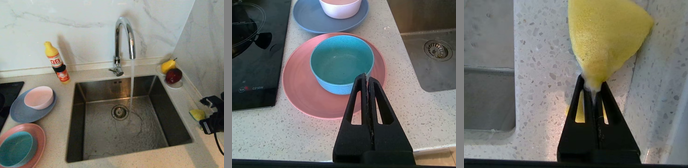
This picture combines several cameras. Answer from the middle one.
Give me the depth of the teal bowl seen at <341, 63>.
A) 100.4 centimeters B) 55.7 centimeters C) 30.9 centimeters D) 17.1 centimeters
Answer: C
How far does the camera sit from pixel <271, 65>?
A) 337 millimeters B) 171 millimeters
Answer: A
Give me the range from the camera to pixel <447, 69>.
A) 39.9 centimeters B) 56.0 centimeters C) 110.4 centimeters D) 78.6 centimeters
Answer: B
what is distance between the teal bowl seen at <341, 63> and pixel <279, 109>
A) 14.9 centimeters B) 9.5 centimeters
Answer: A
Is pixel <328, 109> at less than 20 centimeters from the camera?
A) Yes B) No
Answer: B
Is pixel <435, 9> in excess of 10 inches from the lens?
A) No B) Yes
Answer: B
